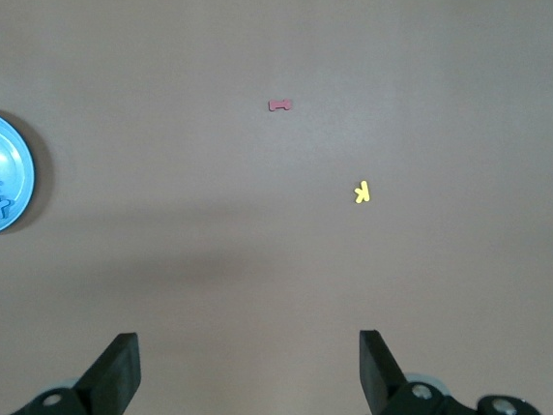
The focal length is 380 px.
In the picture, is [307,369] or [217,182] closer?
[217,182]

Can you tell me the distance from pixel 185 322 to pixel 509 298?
55.1cm

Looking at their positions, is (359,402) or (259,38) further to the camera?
(359,402)

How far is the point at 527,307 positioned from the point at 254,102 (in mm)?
576

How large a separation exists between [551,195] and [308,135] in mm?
417

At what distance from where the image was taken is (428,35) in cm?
57.8

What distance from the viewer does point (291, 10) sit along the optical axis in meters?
0.566

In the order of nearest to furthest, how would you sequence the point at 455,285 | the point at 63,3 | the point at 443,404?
the point at 443,404 → the point at 63,3 → the point at 455,285

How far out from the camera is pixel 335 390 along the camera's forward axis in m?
0.649

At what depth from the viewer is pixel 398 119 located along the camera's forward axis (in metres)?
0.593

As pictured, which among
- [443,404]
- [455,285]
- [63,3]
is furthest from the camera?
[455,285]

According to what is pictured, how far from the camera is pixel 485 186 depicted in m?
0.611

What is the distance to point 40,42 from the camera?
0.560 m

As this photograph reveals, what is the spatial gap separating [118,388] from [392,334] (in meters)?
0.590

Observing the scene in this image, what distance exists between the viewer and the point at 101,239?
603mm

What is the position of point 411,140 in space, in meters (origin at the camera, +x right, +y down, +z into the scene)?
(0.217, -0.107, 0.598)

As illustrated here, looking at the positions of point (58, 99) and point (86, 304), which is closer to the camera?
point (58, 99)

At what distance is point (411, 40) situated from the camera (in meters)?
0.578

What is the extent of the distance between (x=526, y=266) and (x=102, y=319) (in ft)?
2.349

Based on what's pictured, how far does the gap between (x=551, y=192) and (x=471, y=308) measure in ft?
0.767

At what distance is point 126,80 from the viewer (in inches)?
22.55

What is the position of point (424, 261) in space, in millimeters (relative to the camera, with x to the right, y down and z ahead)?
(247, 90, 625)

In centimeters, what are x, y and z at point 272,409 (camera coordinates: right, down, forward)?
(-0.8, 34.9, 64.9)
